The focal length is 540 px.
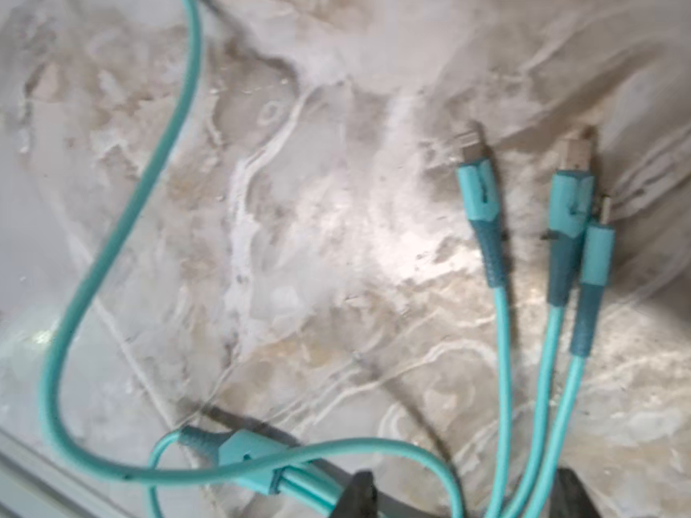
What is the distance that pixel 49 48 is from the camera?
0.209 meters

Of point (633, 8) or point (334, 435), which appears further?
point (334, 435)

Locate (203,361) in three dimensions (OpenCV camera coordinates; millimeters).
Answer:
(-47, 33, 215)

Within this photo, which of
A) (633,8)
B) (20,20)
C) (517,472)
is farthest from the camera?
(20,20)

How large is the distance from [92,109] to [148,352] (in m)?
0.085

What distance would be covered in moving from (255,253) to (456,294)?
0.070m

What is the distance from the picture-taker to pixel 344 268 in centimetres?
17.0

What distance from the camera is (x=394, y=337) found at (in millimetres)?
168

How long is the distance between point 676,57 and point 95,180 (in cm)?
19.5

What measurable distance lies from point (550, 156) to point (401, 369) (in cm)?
7.7

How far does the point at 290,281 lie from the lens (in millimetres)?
182

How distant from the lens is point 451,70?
133mm

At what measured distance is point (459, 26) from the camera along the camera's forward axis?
0.422 ft

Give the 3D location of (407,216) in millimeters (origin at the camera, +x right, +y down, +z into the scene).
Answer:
(18, -12, 153)

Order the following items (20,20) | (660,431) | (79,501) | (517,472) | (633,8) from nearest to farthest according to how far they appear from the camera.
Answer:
(633,8) < (660,431) < (517,472) < (20,20) < (79,501)

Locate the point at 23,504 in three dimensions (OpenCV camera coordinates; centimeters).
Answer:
(-14.4, 10.4, 30.8)

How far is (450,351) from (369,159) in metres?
0.057

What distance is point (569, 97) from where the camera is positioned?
0.391ft

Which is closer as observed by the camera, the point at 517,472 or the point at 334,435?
the point at 517,472

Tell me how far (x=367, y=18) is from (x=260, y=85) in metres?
0.041

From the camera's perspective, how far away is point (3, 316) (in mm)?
271

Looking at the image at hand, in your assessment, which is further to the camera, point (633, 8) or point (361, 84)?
point (361, 84)

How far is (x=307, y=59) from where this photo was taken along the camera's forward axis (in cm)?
15.5
